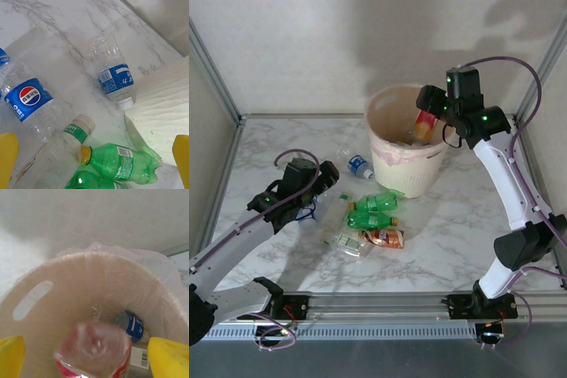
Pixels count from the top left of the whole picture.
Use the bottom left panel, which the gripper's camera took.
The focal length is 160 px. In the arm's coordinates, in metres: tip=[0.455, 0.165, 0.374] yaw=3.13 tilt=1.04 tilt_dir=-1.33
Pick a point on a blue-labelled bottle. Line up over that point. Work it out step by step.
Blue-labelled bottle: pixel (133, 326)
Going straight down, the gripper lands at: (140, 369)
Gap right in the picture ≈ 0.000 m
Gap up in the picture ≈ 0.075 m
Picture right, in the arm's axes = (cos(yaw), sin(yaw)) = (cos(3.13), sin(3.13)) = (-1.000, 0.012)
Picture up, in the arm's axes = (-sin(yaw), cos(yaw)) = (-0.012, -1.000)
Move = gap right × picture right + gap up × picture up = 0.000 × (-1.000, 0.012) + 0.075 × (-0.012, -1.000) = (-0.001, -0.075) m
Goal = tip + move = (0.455, 0.165) + (-0.001, -0.075) = (0.454, 0.090) m
Distance to move = √((-0.001)² + (-0.075)²) = 0.075 m
Lined up to begin with (within 0.02 m)? 0.075 ≥ 0.02, so no
